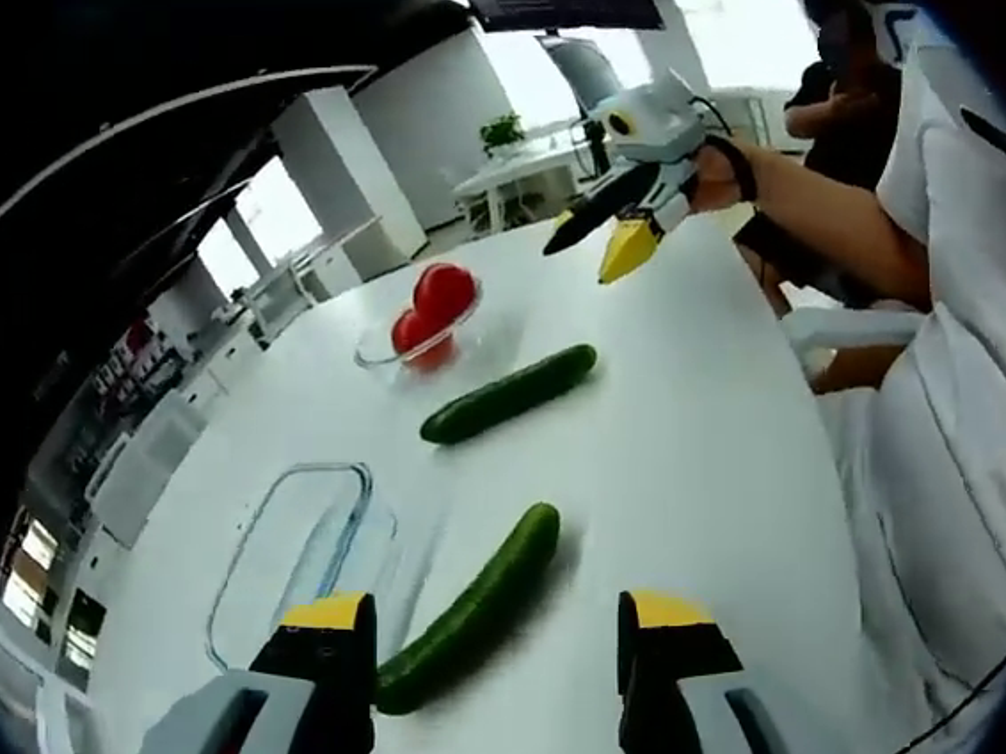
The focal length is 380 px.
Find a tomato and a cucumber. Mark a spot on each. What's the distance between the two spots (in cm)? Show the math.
Tomato: pixel (441, 297), depth ≈ 36.4 cm
Cucumber: pixel (457, 641), depth ≈ 17.0 cm
Gap across the image ≈ 23.6 cm
Depth gap = 36.4 - 17.0 = 19.4 cm
Total distance = √(gap across the image² + depth gap²) = √(23.6² + 19.4²) = 30.6 cm
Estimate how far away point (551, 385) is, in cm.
30.5
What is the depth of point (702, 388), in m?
0.253
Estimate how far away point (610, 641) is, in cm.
16.5
